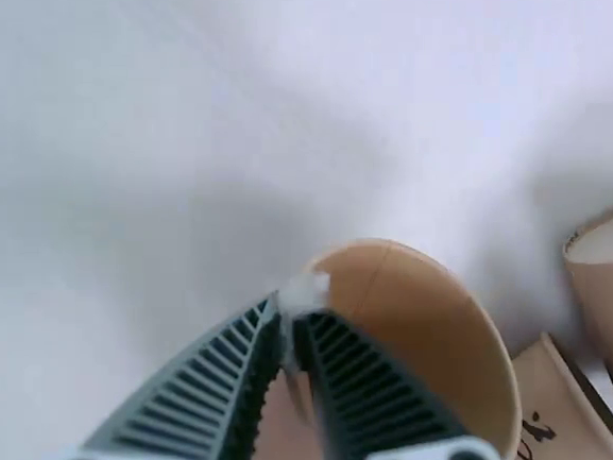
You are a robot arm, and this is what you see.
Prompt: Give me the depth of the spot at (86, 111). No need to be exact.
Response: 19 centimetres, roughly.

Prompt: What's the z-distance of the spot at (202, 437) from the camera? No need to be exact.
Response: Approximately 9 centimetres.

Prompt: How distant is the spot at (168, 118) from the spot at (45, 206)? No need to be exact.
Response: The distance is about 7 centimetres.

Prompt: Please give distance of the spot at (442, 196) from the spot at (86, 111). No need to be exact.
Response: approx 15 centimetres

Prompt: Find the distance between the spot at (221, 103) and the spot at (307, 18). No need to be exact.
Response: Looks like 5 centimetres.

